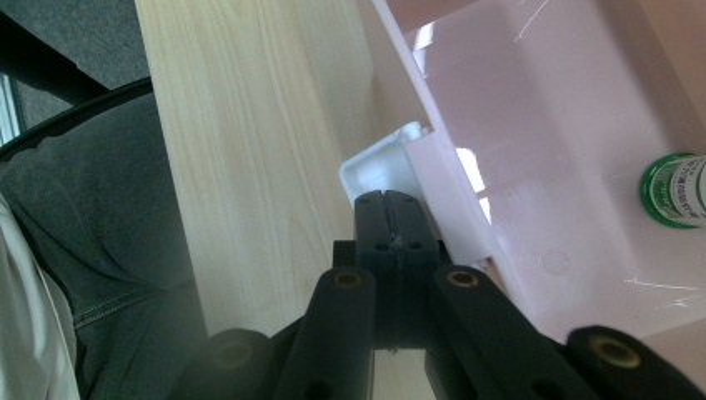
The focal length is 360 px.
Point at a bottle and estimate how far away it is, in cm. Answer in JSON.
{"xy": [675, 190], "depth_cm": 16.8}
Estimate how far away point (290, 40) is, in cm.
22.9
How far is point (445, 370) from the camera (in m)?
0.070
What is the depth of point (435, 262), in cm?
8.2
